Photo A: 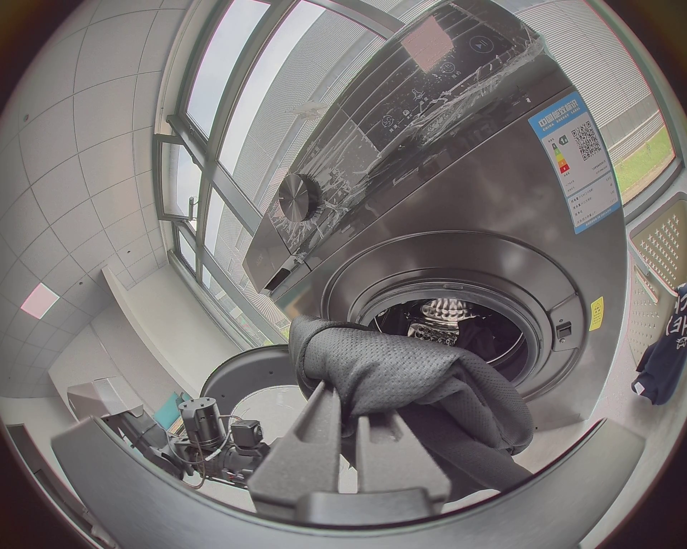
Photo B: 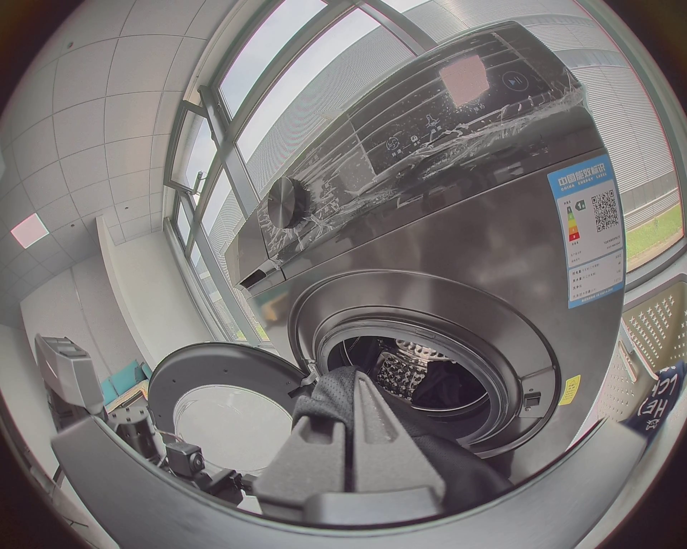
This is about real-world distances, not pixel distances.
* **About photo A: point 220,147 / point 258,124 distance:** 0.521 m
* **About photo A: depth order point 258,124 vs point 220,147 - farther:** point 220,147
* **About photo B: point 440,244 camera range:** 0.140 m
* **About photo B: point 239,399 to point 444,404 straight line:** 0.432 m
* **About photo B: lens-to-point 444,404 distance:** 0.326 m
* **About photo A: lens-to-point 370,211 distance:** 0.188 m
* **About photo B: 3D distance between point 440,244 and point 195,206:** 3.020 m
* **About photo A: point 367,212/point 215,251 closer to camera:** point 367,212
